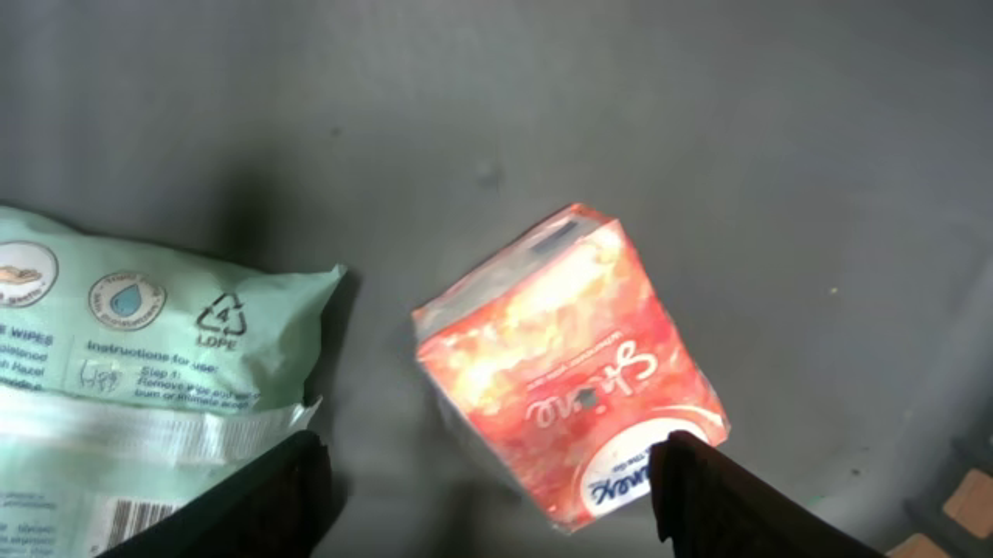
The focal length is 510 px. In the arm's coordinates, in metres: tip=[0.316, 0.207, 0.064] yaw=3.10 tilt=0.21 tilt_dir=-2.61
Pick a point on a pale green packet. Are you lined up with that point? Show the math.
Pale green packet: at (143, 324)
Where the gripper would land: (484, 425)
Gap right in the image ≈ -0.066 m
Gap up in the image ≈ 0.022 m
Image right, in the arm's axes = (cos(yaw), sin(yaw)) = (cos(3.10), sin(3.10)) = (-0.999, 0.042)
Image up, in the arm's axes = (-sin(yaw), cos(yaw)) = (-0.042, -0.999)
Move = gap right × image right + gap up × image up = -0.066 × (-0.999, 0.042) + 0.022 × (-0.042, -0.999) = (0.065, -0.025) m
New position = tip + move = (0.316, 0.207) + (0.065, -0.025) = (0.381, 0.182) m
Length of the move = √(0.065² + (-0.025)²) = 0.070 m
Lined up (within 0.02 m)? 0.070 ≥ 0.02, so no
